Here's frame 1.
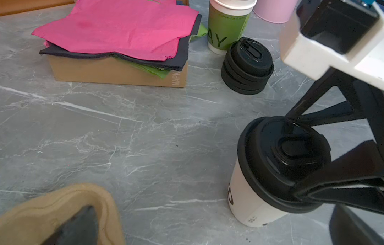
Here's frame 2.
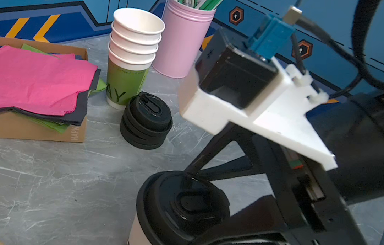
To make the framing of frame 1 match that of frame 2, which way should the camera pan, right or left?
Right
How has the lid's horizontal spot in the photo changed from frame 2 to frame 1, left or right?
Right
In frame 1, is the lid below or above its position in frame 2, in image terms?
Above
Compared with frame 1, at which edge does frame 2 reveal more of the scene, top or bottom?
Top
